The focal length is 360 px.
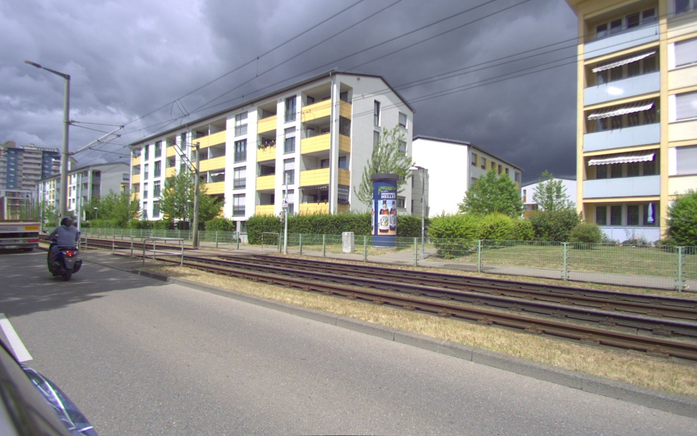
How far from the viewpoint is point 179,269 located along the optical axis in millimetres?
11458

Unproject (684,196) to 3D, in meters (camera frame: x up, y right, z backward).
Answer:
(0.81, 13.91, -14.77)

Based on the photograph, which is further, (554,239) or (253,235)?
(253,235)

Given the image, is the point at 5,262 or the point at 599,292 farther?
the point at 5,262

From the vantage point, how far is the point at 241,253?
18.3 meters

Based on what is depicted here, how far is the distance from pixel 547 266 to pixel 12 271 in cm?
1745

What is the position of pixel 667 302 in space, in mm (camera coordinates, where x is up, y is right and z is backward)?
(-1824, 7107, -7937)

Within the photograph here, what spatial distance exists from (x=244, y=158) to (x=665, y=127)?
3236 cm

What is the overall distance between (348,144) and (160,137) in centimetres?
3311

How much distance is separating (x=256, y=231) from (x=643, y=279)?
24807 millimetres

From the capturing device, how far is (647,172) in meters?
19.8

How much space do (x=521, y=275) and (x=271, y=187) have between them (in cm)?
2614

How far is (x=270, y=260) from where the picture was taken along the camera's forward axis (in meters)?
15.1

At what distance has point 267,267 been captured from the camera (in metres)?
12.8

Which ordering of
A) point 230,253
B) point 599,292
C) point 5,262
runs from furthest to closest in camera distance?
point 230,253, point 5,262, point 599,292

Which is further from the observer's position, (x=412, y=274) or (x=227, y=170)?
(x=227, y=170)

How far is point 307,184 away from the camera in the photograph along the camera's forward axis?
1208 inches

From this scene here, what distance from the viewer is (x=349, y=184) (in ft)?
98.8

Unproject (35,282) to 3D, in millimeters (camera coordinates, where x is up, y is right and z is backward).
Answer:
(-1511, -7266, -8542)

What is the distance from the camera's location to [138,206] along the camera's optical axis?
54465 mm

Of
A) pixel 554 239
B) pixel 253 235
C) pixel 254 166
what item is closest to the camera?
pixel 554 239

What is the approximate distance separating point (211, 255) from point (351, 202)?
573 inches

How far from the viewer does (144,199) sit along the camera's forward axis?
53353 millimetres
